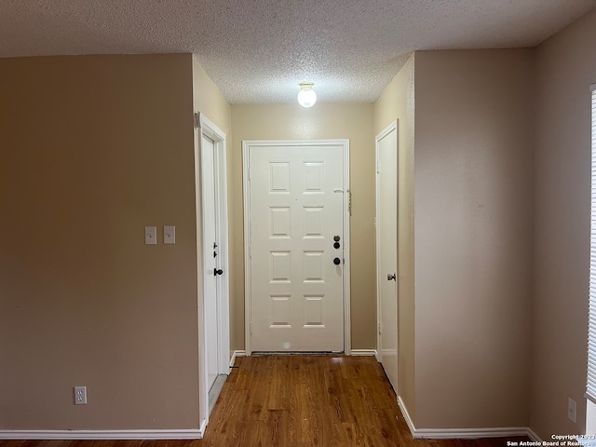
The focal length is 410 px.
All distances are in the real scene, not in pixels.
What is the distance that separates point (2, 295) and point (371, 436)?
245 cm

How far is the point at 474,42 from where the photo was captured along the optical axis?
7.70ft

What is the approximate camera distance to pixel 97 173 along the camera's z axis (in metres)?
2.50

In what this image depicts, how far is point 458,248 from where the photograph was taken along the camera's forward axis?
2500mm

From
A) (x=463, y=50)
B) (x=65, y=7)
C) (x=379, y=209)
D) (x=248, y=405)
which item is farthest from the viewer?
(x=379, y=209)

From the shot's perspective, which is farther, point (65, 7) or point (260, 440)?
point (260, 440)

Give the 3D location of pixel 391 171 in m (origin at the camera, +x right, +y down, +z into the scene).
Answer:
(0.71, -0.39, 3.12)

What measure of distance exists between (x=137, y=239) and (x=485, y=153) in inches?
85.6

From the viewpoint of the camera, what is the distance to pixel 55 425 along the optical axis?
2.56 meters

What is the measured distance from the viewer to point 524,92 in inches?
97.0

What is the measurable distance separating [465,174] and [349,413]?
5.80 ft

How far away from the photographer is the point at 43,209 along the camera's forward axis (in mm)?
2516

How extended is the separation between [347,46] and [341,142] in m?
1.47

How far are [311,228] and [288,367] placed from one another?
4.12 feet

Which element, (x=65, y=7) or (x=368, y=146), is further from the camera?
(x=368, y=146)

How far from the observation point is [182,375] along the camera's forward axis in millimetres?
2543

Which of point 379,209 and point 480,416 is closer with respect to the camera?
point 480,416

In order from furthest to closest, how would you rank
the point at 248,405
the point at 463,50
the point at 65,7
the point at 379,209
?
the point at 379,209
the point at 248,405
the point at 463,50
the point at 65,7

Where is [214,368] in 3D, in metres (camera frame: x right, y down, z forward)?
(-0.67, 1.17, 3.34)

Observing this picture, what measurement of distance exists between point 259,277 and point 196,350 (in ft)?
4.58

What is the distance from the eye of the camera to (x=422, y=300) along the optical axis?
8.25ft

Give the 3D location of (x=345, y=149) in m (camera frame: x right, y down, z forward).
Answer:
(0.44, -0.68, 3.81)

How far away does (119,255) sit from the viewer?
8.27 feet
